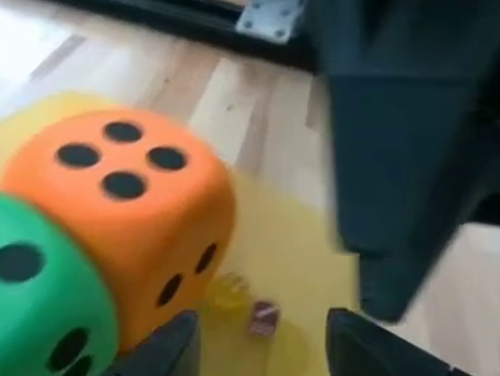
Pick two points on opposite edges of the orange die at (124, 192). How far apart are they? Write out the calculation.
True span ~ 10.1 cm
Edges: (68, 118), (202, 296)
Apparent span = sqrt((202 - 68)**2 + (296 - 118)**2) = 223 px
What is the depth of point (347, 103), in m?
0.096
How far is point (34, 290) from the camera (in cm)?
14.2
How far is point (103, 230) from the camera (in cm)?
16.7
